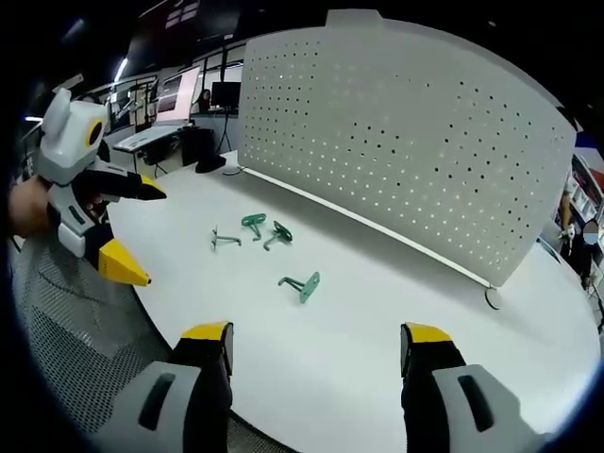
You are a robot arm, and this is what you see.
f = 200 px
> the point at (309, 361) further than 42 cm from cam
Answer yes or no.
No
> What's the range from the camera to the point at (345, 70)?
25.5 cm
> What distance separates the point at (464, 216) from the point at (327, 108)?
30.5 cm
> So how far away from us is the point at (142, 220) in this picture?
29.3 cm
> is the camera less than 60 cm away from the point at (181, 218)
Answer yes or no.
Yes
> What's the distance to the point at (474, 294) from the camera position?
26.2 cm
